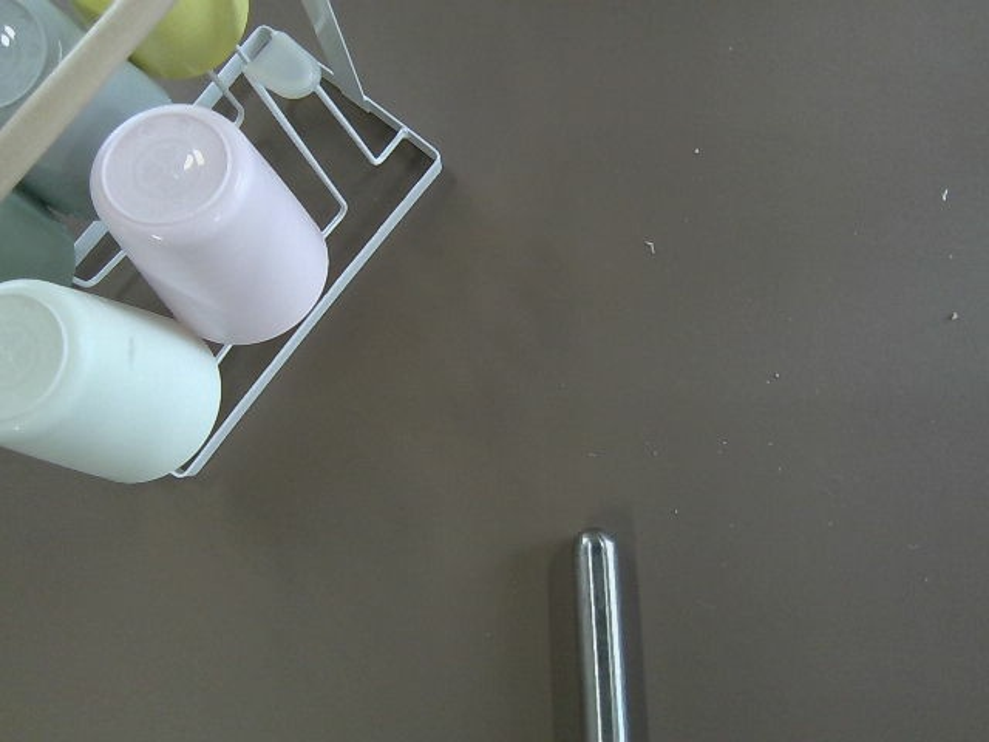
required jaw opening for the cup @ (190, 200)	6.1 centimeters
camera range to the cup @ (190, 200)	24.7 centimeters
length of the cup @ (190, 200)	10.0 centimeters
